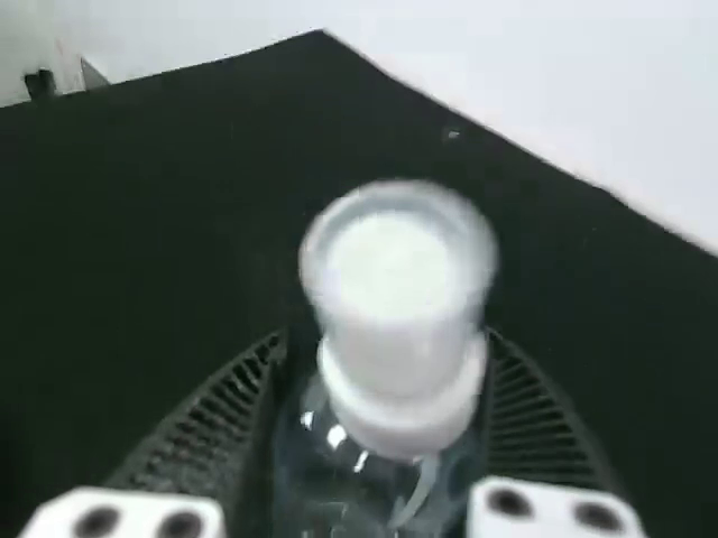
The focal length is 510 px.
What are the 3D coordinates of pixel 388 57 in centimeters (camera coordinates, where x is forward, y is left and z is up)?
(42.1, -2.9, 17.0)

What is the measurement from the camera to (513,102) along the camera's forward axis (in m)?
0.365

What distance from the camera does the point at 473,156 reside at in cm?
33.3

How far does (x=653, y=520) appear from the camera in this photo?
18.3 cm

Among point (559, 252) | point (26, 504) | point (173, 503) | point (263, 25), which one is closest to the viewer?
point (173, 503)

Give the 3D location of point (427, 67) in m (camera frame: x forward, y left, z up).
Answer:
(0.401, -0.059, 0.154)

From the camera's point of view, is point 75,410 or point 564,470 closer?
point 564,470

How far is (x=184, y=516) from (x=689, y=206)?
335mm

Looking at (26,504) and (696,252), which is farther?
(696,252)

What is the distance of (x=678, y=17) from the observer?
277 millimetres

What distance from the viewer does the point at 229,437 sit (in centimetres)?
9.6

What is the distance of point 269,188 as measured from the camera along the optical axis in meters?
0.286

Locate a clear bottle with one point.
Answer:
[365,475]

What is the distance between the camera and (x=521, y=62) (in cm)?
35.1

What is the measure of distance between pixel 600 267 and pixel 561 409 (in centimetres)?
19.4

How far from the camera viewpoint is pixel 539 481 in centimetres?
8.6

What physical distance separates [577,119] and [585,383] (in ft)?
0.648

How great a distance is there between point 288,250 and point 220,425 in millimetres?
160
